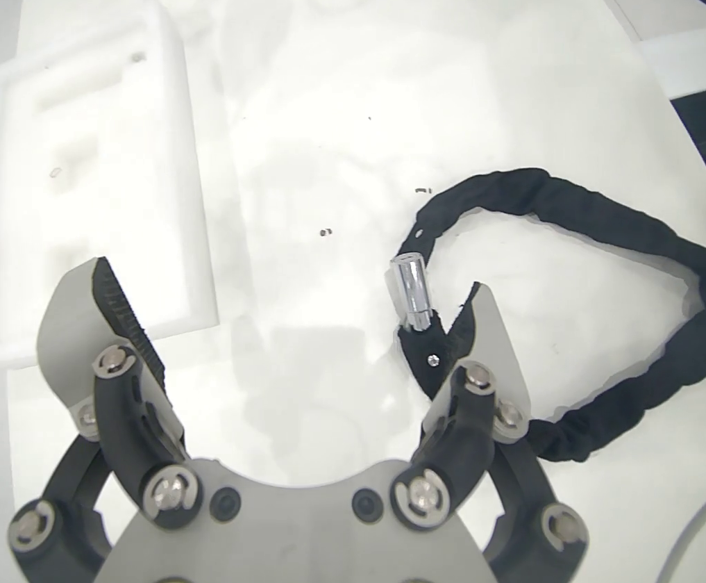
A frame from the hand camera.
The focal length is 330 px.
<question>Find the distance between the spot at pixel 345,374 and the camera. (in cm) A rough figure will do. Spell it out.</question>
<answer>Twenty-four centimetres</answer>
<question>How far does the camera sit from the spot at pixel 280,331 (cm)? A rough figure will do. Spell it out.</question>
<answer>Twenty-five centimetres</answer>
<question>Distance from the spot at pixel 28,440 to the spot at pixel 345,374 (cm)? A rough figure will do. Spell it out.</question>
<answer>Twenty-seven centimetres</answer>
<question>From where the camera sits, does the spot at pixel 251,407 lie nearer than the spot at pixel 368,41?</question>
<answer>Yes</answer>
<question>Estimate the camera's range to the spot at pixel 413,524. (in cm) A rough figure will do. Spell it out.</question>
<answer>Six centimetres</answer>
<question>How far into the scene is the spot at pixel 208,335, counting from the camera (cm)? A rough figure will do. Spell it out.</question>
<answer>Twenty-five centimetres</answer>
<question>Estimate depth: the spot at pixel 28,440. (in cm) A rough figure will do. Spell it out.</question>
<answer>Twenty-three centimetres</answer>
